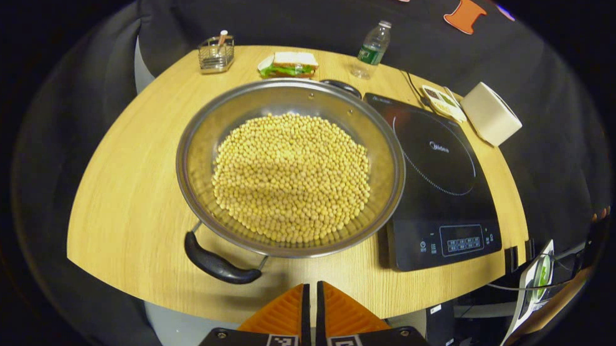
Estimate the camera's range to the spot at (352, 160). Measure in meters.
Approx. 0.277 meters

Estimate the camera's range to the spot at (250, 310). Measure in meters.
Approx. 0.168 meters

Estimate the camera's range to the spot at (428, 205). Measure in meters.
Approx. 0.220 meters

